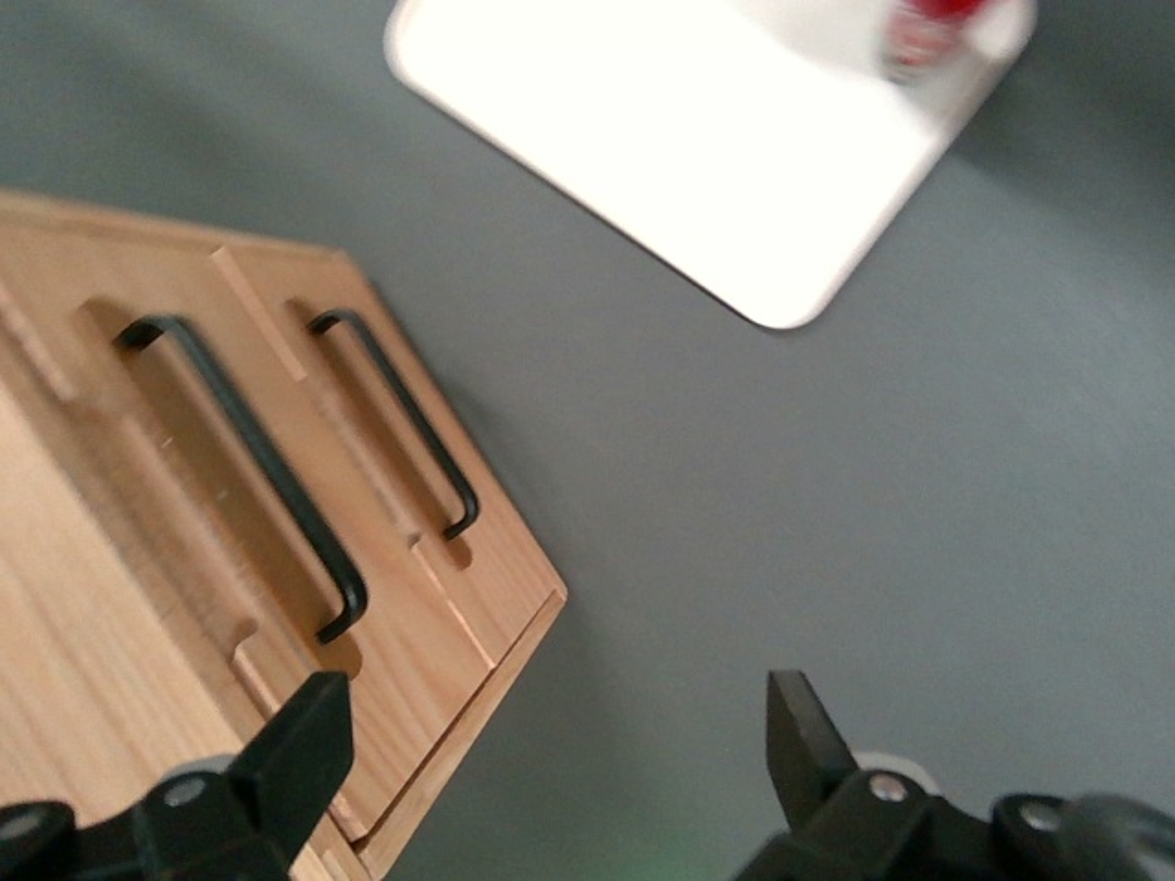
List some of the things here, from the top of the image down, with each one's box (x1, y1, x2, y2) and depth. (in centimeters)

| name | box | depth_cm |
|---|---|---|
| white rectangular board | [386, 0, 1035, 329] | 50.3 |
| wooden cabinet | [0, 195, 565, 877] | 34.0 |

